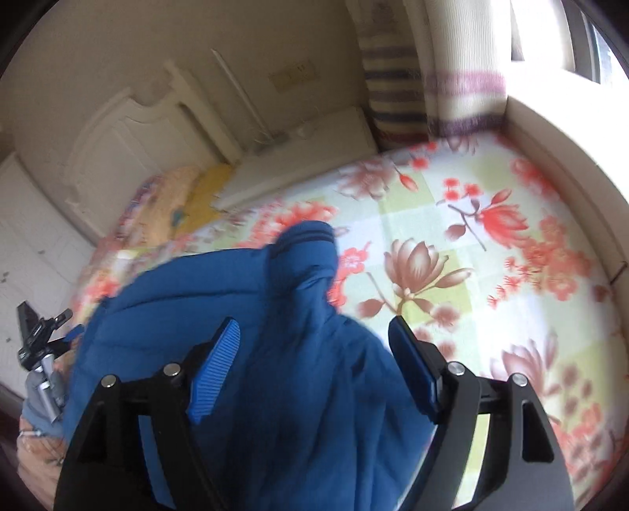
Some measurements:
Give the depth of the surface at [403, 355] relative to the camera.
around 9.3 centimetres

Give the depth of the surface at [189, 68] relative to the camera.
around 61.0 centimetres

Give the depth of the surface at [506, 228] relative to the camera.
around 15.3 centimetres

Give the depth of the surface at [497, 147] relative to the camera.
around 19.1 centimetres

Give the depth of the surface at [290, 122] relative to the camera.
around 82.4 centimetres

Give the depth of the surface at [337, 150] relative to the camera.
around 60.7 centimetres

